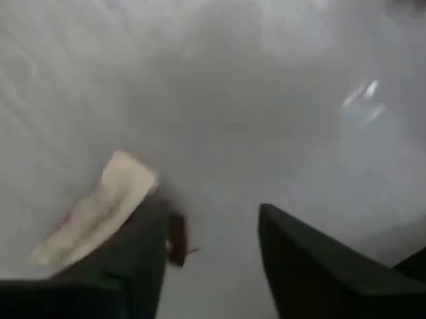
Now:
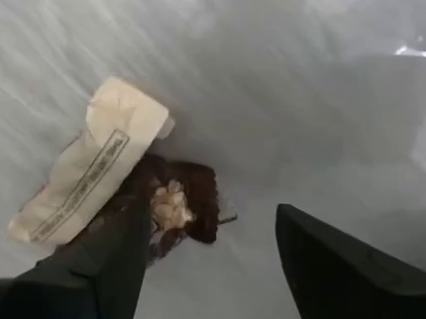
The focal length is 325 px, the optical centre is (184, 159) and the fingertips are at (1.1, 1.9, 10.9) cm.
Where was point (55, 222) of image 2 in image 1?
[71, 249]
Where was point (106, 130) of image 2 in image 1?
[116, 184]
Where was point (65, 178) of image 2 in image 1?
[83, 218]
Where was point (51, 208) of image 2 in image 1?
[68, 240]
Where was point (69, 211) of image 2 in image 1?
[84, 241]
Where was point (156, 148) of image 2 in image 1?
[145, 199]
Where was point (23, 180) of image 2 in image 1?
[45, 223]
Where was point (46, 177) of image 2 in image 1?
[64, 219]
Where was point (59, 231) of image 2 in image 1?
[74, 255]
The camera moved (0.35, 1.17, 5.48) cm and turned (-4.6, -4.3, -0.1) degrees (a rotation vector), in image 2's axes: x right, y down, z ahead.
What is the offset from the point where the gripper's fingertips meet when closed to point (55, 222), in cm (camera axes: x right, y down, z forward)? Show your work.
Match in image 1: (71, 249)
Lens distortion: small
Without the rotation = (71, 249) rotated by (4.6, 4.3, 0.1) degrees = (99, 220)
Disparity in x = 99 − 55 = 44 px
Pixels from centre = 99 − 184 = -85 px
Depth = (focal length × move right − pixels from centre × move ahead) ÷ disparity = (325 × 0.35 − (-85) × 5.48) ÷ 44 = (113.75 − (-465.8)) ÷ 44 = 579.55 ÷ 44 = 13.2 cm
Right of the camera = (x − centre x) × depth ÷ focal length = (55 − 184) × 13.2 ÷ 325 = -5.2 cm
Down from the camera = (y − centre y) × depth ÷ focal length = (222 − 159) × 13.2 ÷ 325 = 2.6 cm
From the fingertips = (right, down, depth) − fingertips = (-5.2, 2.6, 13.2) − (1.1, 1.9, 10.9) = (-6.3, 0.7, 2.3) cm
Would closing now pinch that exact spot? no
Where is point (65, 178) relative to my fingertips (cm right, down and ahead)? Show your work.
Match in image 1: (83, 218)
Lens distortion: small
Without the rotation = (83, 218) rotated by (4.6, 4.3, 0.1) degrees = (110, 190)
Disparity in x = 110 − 65 = 45 px
Pixels from centre = 110 − 184 = -74 px
Depth = (focal length × move right − pixels from centre × move ahead) ÷ disparity = (325 × 0.35 − (-74) × 5.48) ÷ 45 = (113.75 − (-405.52)) ÷ 45 = 519.27 ÷ 45 = 11.5 cm
Right of the camera = (x − centre x) × depth ÷ focal length = (65 − 184) × 11.5 ÷ 325 = -4.2 cm
Down from the camera = (y − centre y) × depth ÷ focal length = (178 − 159) × 11.5 ÷ 325 = 0.7 cm
From the fingertips = (right, down, depth) − fingertips = (-4.2, 0.7, 11.5) − (1.1, 1.9, 10.9) = (-5.3, -1.2, 0.6) cm
Would closing now pinch that exact spot? no
